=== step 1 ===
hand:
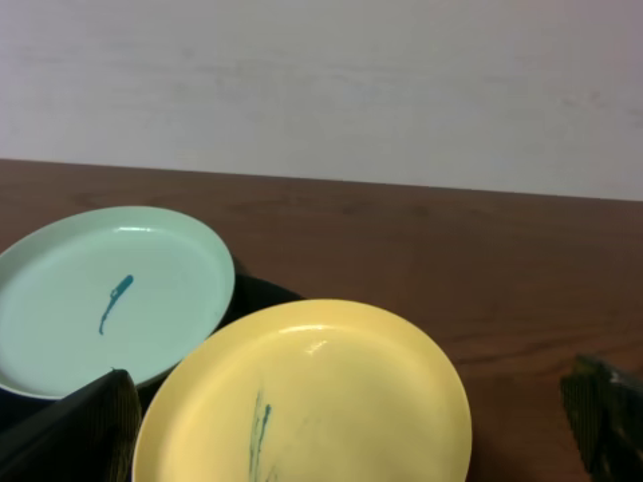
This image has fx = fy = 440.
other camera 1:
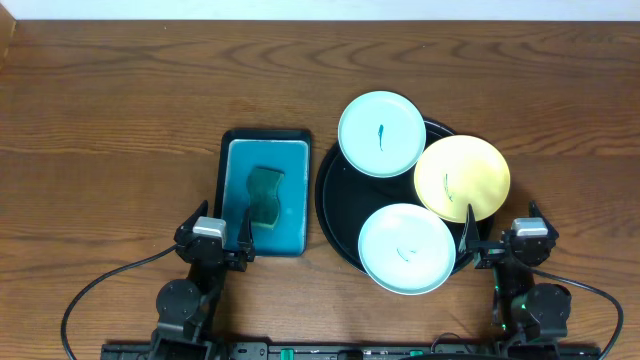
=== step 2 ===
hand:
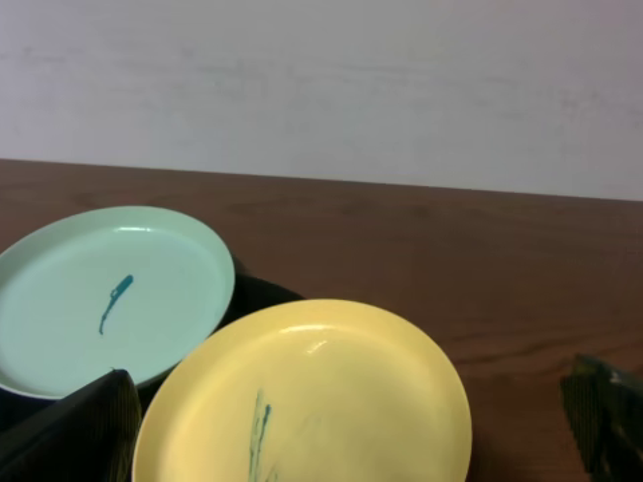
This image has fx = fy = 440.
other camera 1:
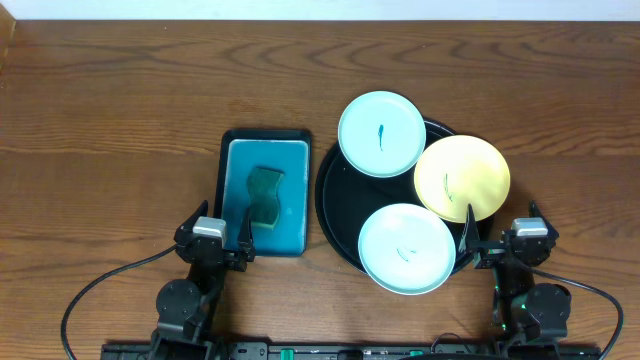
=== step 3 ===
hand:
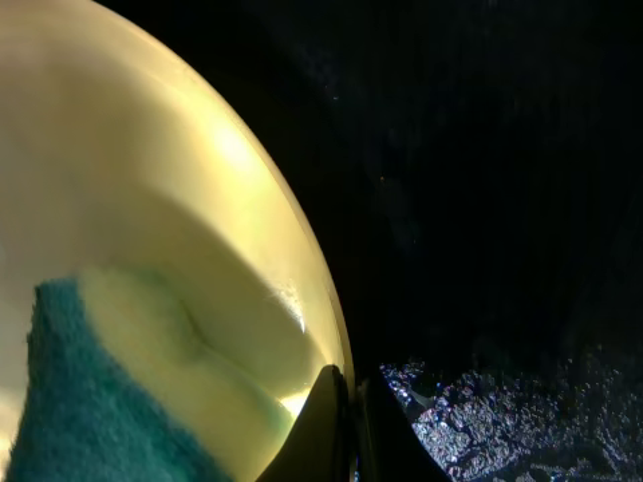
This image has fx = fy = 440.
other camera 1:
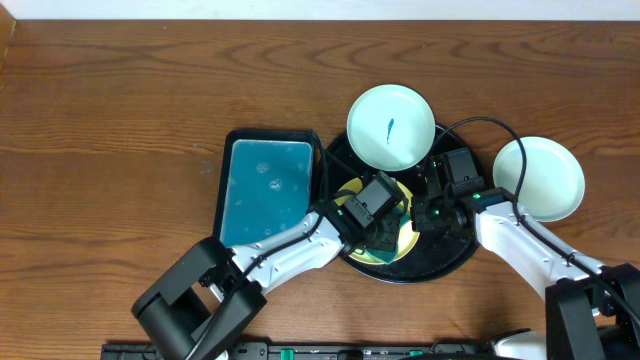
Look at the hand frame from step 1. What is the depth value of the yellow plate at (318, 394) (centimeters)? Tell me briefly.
I'd say 27.3 cm.
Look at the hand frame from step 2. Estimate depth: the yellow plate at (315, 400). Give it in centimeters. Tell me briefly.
Somewhere near 26.9 cm.
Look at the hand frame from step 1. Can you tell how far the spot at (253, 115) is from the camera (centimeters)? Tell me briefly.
Estimated at 58.0 cm.
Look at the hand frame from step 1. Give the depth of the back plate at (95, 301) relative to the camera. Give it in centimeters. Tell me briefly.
33.5 cm, roughly.
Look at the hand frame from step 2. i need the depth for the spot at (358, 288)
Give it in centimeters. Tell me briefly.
40.2 cm or so.
